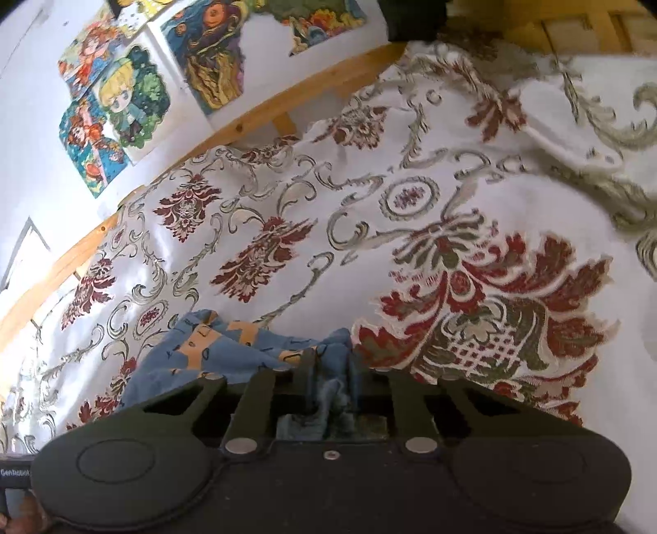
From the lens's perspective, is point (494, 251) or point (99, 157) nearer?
point (494, 251)

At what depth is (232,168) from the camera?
594mm

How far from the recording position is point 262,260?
1.171 ft

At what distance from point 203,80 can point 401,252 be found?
2.723 ft

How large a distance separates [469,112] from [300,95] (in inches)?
19.80

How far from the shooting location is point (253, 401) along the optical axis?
0.236 feet

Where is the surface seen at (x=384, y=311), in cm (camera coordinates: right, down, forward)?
(3.3, 1.8, 19.2)

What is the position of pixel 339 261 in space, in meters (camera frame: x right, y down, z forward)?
(0.006, -0.020, 0.278)

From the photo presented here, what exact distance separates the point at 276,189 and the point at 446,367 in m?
0.408

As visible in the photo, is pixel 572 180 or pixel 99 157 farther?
pixel 99 157

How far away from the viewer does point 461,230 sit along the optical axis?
192 millimetres

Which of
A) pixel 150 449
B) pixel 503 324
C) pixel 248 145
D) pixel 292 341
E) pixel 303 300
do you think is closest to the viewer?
pixel 150 449

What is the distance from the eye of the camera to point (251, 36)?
61.0cm

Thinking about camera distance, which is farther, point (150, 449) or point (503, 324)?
point (503, 324)

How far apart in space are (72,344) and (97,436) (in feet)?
1.572

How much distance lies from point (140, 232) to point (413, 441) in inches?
25.82

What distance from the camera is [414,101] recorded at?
0.413 m

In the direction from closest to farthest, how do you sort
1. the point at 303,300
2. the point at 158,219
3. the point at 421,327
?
the point at 421,327, the point at 303,300, the point at 158,219

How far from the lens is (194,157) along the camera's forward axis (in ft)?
2.166

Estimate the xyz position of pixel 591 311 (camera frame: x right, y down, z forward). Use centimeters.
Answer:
(12.0, 1.3, 10.5)

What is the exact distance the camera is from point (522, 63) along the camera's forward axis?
30.2 centimetres

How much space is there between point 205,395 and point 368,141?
461 millimetres

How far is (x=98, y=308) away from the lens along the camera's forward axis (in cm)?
40.7
